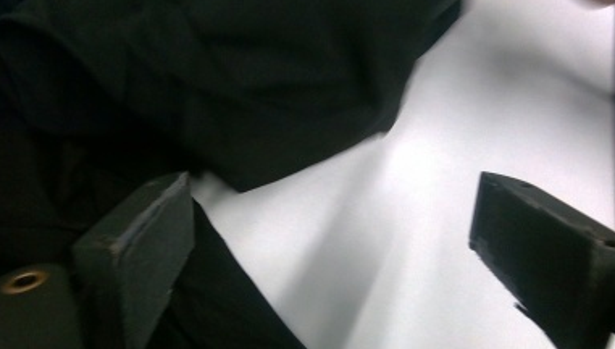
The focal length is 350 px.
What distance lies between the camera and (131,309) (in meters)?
0.065

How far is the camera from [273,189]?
139 mm

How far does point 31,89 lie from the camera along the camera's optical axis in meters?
0.126

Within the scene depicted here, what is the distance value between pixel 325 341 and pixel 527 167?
0.473 ft

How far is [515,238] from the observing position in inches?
2.98

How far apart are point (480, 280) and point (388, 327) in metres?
0.049

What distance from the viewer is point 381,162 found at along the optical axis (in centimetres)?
15.9

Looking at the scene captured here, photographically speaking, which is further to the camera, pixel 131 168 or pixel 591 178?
pixel 591 178

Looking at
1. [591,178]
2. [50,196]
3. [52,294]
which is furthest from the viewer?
[591,178]

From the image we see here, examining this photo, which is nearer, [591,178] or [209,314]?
[209,314]

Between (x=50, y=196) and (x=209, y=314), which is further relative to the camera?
(x=50, y=196)

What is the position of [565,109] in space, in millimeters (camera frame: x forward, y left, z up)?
(224, -165, 42)

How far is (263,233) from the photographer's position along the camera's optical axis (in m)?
0.129

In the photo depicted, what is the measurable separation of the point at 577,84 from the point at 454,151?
0.464ft

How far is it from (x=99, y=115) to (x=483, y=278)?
17.0 centimetres

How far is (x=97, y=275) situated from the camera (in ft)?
0.197

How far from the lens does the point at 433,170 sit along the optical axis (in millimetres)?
165

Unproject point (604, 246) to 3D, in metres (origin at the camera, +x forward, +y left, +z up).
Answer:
(0.059, -0.050, -0.012)

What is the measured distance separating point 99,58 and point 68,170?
0.047 meters

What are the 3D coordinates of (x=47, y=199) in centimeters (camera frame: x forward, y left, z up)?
(12.2, 9.2, -0.9)

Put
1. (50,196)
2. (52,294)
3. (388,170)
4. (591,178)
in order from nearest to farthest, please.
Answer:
1. (52,294)
2. (50,196)
3. (388,170)
4. (591,178)

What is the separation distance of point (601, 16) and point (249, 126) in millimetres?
346

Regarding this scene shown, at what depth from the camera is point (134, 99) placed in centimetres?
12.5
